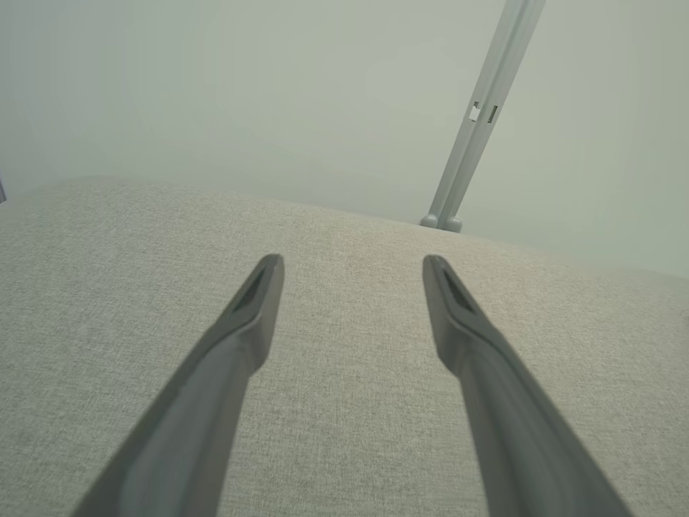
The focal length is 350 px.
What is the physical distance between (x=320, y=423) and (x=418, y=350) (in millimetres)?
96

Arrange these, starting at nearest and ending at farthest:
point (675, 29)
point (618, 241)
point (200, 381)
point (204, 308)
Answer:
point (200, 381)
point (204, 308)
point (675, 29)
point (618, 241)

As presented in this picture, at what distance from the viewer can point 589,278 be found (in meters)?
0.429

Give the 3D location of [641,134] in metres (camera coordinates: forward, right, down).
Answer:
(0.704, 0.622, -0.259)

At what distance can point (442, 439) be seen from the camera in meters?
0.214

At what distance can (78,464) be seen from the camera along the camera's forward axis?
166 mm

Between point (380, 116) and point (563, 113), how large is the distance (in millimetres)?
366

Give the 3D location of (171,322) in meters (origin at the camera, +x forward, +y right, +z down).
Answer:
(0.243, -0.120, 0.044)

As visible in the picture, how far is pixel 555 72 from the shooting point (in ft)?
2.079

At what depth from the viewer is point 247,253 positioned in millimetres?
320

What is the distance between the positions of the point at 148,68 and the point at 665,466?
82.1 centimetres

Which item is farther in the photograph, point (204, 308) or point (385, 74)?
point (385, 74)

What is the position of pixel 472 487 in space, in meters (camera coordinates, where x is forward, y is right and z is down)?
(0.197, 0.072, 0.129)

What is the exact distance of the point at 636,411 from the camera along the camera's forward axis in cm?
26.1

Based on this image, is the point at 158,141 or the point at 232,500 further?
the point at 158,141

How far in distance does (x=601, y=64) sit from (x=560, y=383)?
66.2cm

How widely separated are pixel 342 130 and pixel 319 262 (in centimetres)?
42.7

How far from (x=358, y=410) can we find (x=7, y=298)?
0.250 metres

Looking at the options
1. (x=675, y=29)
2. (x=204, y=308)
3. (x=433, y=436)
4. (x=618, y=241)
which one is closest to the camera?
(x=433, y=436)

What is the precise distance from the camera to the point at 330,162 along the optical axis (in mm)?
709

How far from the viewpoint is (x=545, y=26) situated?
23.29 inches

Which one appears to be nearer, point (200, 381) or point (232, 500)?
point (200, 381)

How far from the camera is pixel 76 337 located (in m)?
0.218
